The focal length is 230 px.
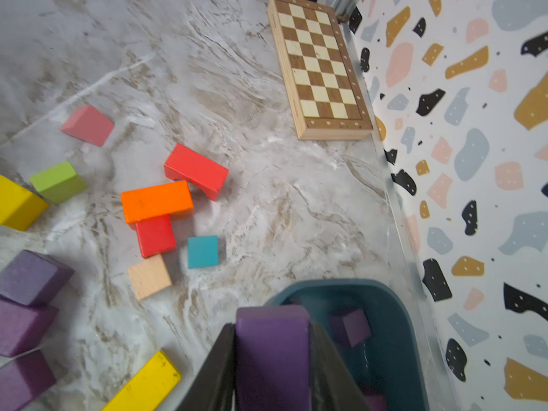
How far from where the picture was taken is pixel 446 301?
337 mm

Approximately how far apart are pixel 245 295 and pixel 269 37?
1.220 feet

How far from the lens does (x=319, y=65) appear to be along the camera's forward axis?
0.355 meters

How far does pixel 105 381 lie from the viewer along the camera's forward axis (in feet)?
0.627

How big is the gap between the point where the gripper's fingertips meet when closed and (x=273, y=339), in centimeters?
0.9

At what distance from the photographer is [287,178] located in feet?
1.024

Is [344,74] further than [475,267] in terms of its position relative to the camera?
Yes

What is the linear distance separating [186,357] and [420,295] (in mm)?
342

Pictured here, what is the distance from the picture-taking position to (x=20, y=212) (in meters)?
0.186

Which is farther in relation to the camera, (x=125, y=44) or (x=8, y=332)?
(x=125, y=44)

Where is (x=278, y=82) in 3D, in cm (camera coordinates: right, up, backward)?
(0.7, 17.9, -35.6)

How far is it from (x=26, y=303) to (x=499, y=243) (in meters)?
0.468

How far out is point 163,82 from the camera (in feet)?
0.946

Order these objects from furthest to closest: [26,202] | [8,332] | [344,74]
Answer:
[344,74] > [26,202] > [8,332]

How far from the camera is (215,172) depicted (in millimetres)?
247

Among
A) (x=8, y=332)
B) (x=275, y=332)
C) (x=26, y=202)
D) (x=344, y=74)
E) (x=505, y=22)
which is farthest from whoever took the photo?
(x=344, y=74)

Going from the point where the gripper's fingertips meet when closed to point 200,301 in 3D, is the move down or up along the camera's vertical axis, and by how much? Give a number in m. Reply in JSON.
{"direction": "down", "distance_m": 0.041}

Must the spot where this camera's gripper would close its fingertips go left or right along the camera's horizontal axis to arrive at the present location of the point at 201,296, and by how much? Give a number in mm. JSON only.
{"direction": "left", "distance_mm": 74}

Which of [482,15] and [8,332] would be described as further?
[482,15]

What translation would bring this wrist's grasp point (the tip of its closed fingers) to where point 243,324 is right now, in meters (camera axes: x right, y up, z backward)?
(-0.012, 0.008, 0.009)

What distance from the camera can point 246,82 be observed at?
1.098 feet

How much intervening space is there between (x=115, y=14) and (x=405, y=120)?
44.4 centimetres

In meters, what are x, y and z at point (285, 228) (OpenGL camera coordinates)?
(0.014, -0.027, -0.290)

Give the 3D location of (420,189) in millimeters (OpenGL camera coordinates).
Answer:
(233, 24, -367)

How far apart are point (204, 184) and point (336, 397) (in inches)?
8.27

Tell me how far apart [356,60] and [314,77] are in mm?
194

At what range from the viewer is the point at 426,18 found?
0.347 metres
